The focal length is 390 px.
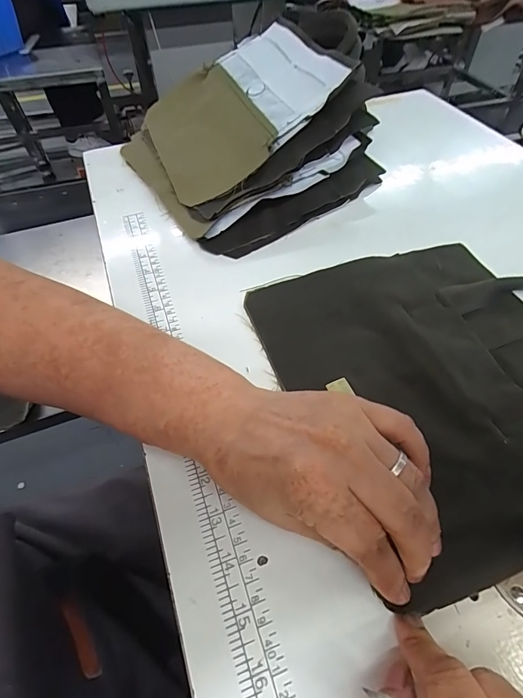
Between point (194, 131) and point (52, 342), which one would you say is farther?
point (194, 131)

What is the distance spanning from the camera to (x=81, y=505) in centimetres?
39.2

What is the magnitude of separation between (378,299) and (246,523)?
0.204 meters

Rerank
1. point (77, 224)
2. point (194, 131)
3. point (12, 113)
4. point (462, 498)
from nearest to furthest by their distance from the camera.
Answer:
point (462, 498)
point (194, 131)
point (77, 224)
point (12, 113)

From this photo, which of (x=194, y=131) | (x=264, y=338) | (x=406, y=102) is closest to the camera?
(x=264, y=338)

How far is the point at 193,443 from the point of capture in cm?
21.7

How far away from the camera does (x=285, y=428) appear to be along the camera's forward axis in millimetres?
197

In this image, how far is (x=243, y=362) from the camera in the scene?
296 mm

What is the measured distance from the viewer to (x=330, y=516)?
0.172 meters

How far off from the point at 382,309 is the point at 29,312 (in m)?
0.254

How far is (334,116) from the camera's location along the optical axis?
0.388 metres

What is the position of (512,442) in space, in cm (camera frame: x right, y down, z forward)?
(15.8, 5.9, 24.5)

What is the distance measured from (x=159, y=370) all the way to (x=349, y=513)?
126mm

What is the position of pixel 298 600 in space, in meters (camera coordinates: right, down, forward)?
(0.019, 0.131, 0.203)

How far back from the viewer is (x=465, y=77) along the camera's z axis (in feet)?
7.340

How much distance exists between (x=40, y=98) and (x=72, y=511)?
98.31 inches

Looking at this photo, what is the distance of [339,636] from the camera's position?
193mm

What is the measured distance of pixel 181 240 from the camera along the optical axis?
0.390 meters

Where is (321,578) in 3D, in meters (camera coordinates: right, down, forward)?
(0.032, 0.123, 0.208)

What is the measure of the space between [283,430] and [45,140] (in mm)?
2034

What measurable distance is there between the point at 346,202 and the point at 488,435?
280mm

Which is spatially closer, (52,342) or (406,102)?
(52,342)

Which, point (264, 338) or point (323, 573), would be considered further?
point (264, 338)
